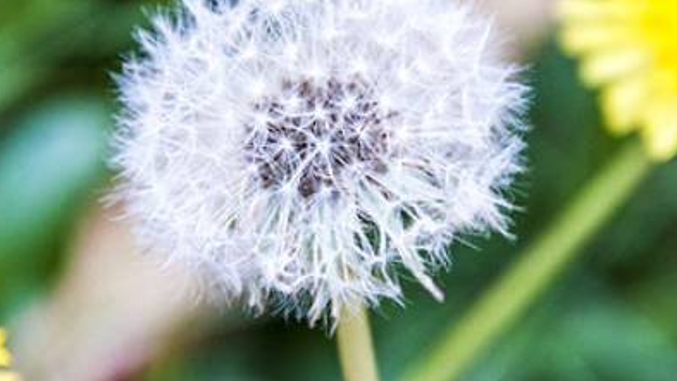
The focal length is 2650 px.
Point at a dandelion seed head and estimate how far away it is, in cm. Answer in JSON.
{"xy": [319, 124], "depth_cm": 24.3}
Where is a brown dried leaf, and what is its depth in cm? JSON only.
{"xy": [95, 340], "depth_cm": 30.7}
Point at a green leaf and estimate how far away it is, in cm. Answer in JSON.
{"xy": [26, 197], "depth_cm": 30.9}
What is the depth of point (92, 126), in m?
0.32
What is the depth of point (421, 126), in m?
0.24
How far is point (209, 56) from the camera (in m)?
0.25
